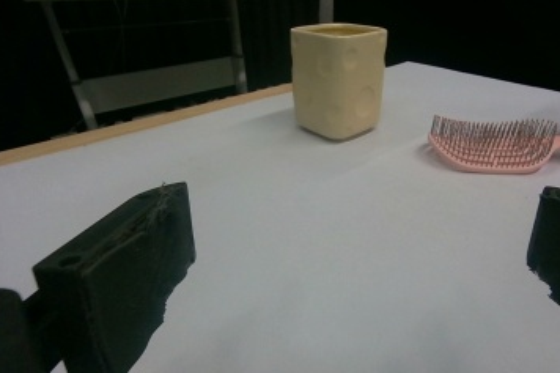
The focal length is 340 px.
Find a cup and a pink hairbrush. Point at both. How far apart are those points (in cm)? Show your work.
Cup: pixel (338, 49), depth ≈ 32.1 cm
Pink hairbrush: pixel (486, 148), depth ≈ 33.4 cm
Gap across the image ≈ 17.2 cm
Depth gap = 33.4 − 32.1 = 1.3 cm
Distance = √(gap across the image² + depth gap²) = √(17.2² + 1.3²) = 17.2 cm
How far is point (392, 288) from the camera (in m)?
0.204
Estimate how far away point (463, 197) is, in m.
0.289
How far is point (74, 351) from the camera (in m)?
0.059
